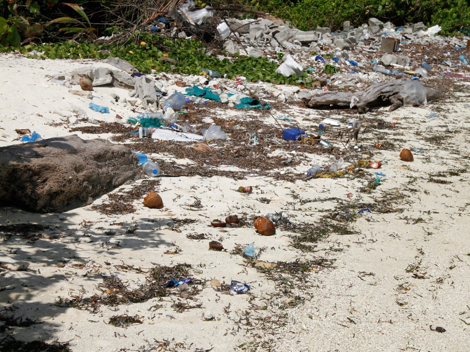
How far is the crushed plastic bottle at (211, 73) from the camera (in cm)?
689.8
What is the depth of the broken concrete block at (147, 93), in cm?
576.2
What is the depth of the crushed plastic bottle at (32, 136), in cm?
419.1
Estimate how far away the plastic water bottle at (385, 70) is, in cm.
823.4
